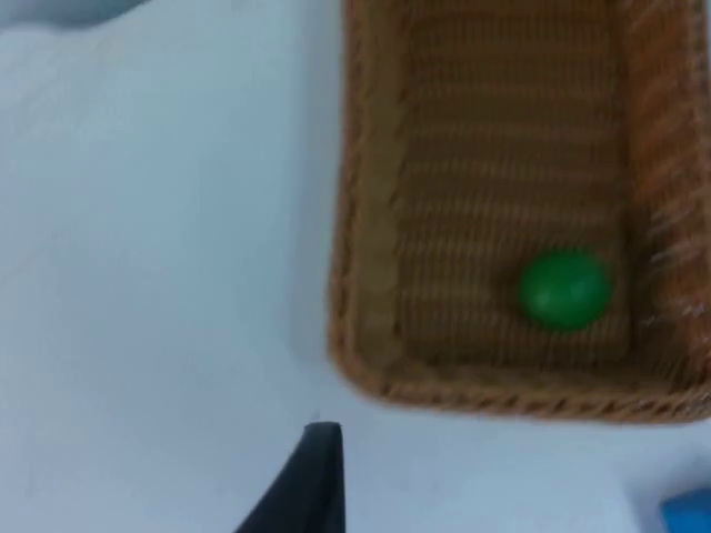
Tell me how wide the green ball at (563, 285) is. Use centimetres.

4.6 centimetres

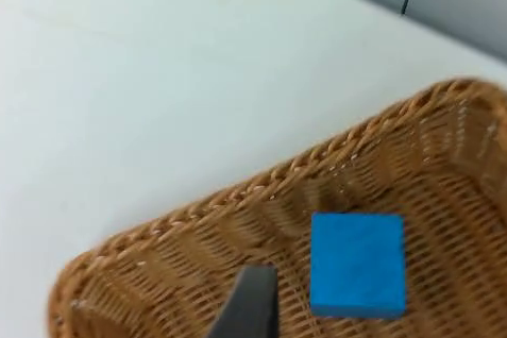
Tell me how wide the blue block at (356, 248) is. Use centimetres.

4.8 centimetres

